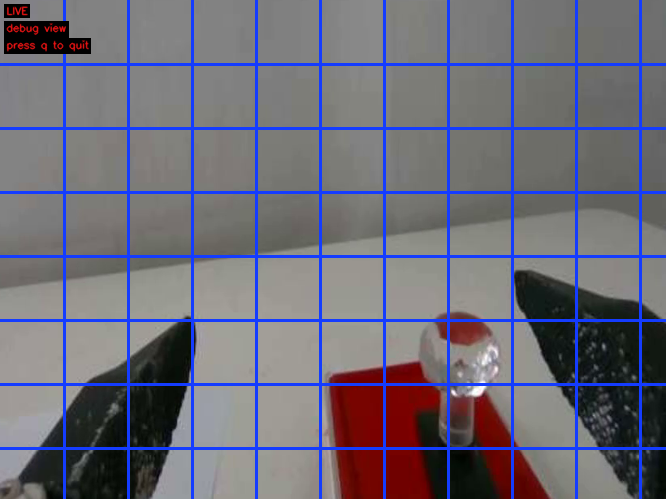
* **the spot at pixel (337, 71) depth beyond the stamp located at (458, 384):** 0.285 m
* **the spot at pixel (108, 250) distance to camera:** 0.463 m
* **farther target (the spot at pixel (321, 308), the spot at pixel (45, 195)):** The spot at pixel (45, 195)
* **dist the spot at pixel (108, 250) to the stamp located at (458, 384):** 0.441 m
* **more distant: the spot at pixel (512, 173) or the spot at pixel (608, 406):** The spot at pixel (512, 173)
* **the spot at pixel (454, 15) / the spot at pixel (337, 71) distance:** 0.141 m
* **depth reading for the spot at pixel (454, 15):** 0.442 m
